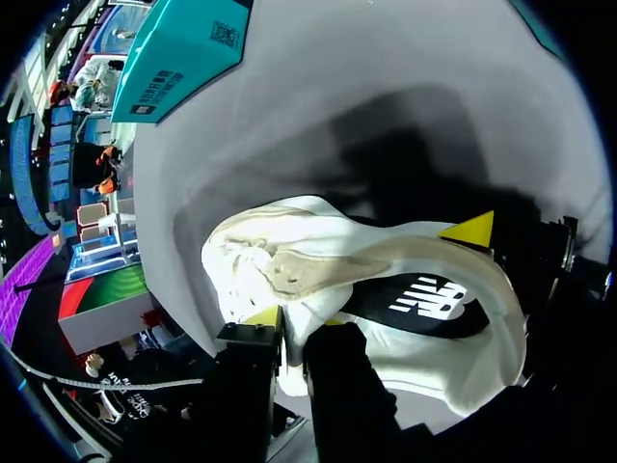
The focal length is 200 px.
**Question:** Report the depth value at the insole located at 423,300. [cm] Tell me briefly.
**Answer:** In camera coordinates, the insole located at 423,300 has a depth of 11.1cm.

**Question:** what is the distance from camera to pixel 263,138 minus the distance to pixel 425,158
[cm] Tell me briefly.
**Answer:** In this image, pixel 263,138 is behind pixel 425,158 by roughly 7.9cm.

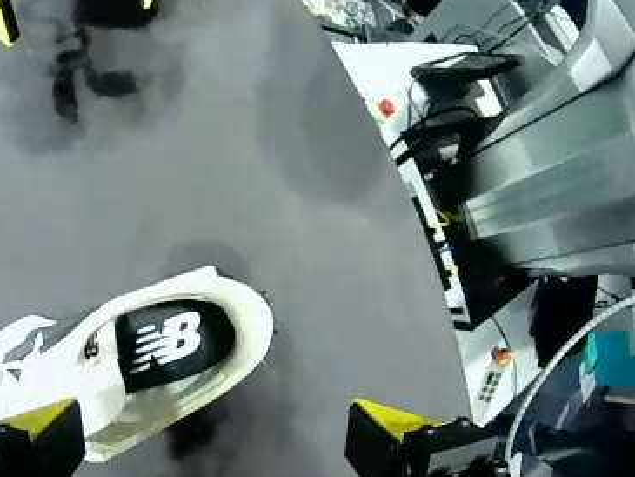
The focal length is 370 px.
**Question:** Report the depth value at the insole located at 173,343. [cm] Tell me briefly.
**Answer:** In camera coordinates, the insole located at 173,343 has a depth of 23.2cm.

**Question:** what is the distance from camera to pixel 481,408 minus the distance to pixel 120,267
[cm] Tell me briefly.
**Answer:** In this image, pixel 481,408 is behind pixel 120,267 by roughly 35.5cm.

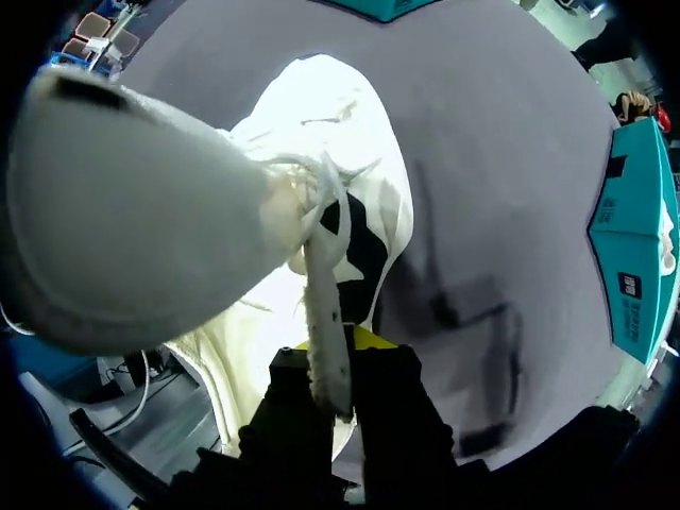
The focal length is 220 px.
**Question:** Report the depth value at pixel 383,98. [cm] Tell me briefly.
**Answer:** In camera coordinates, pixel 383,98 has a depth of 20.3cm.

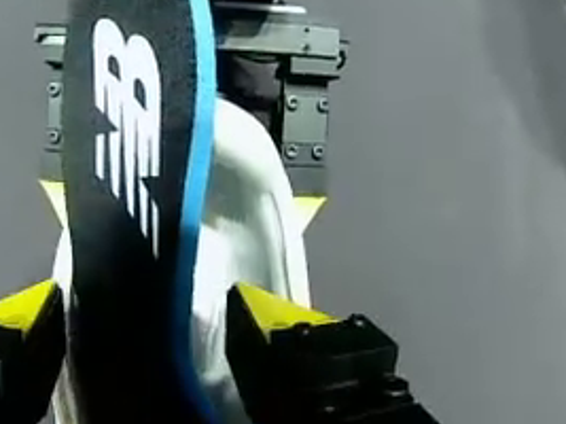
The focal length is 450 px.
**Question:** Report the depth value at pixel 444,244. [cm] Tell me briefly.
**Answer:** In camera coordinates, pixel 444,244 has a depth of 26.3cm.

